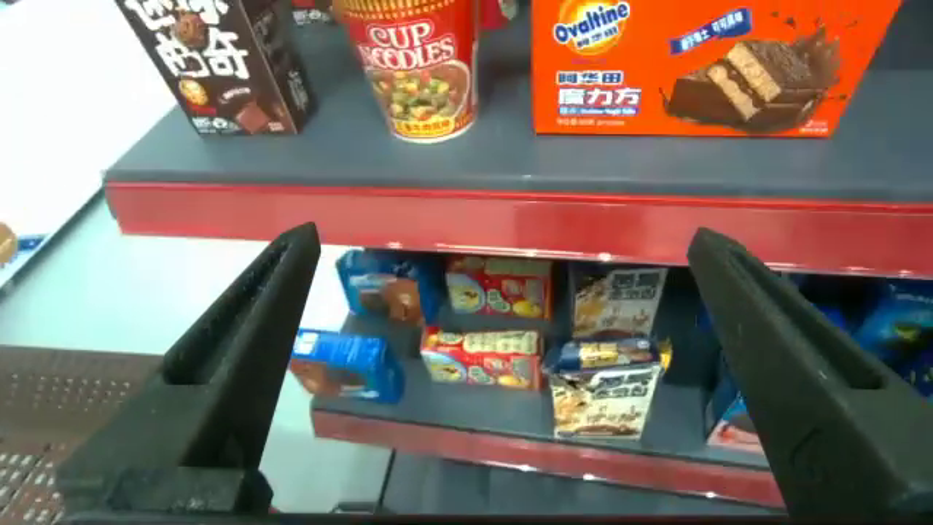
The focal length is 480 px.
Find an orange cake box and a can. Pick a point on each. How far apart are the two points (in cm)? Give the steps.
Orange cake box: pixel (726, 67), depth ≈ 26.3 cm
Can: pixel (413, 35), depth ≈ 26.8 cm
Offset in the image plane ≈ 17.4 cm
Depth offset = 26.8 − 26.3 = 0.5 cm
Total distance = √(offset in the image plane² + depth offset²) = √(17.4² + 0.5²) = 17.4 cm
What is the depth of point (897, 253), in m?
0.261
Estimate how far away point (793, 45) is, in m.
0.250
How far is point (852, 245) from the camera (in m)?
0.264
